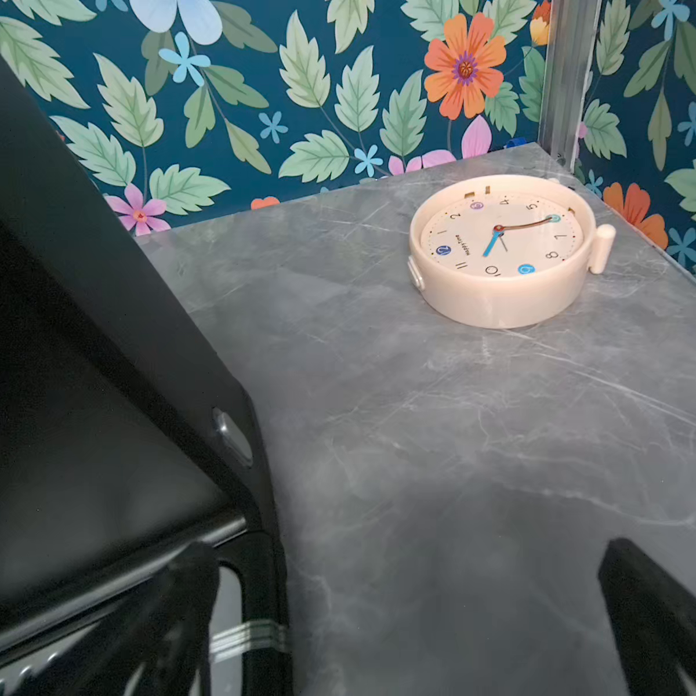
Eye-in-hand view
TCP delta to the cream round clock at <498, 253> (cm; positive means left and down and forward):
(-6.4, -1.9, 19.4)
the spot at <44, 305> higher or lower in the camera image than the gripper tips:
higher
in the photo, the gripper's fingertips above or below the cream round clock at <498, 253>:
below
